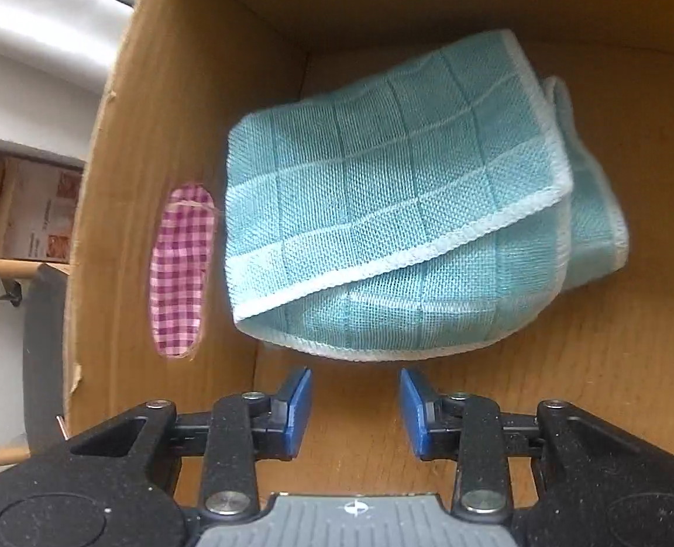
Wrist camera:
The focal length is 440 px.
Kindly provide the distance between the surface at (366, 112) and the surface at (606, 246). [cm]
The distance is about 9.8 centimeters.
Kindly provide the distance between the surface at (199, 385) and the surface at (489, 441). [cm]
The distance is about 15.0 centimeters.
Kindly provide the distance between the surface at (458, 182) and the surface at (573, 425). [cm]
The distance is about 8.2 centimeters.
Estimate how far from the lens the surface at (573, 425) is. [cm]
Its depth is about 8.9 centimeters.
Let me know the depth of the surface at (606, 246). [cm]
Somewhere near 12.3 centimeters.
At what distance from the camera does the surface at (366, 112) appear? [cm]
Approximately 15.7 centimeters.
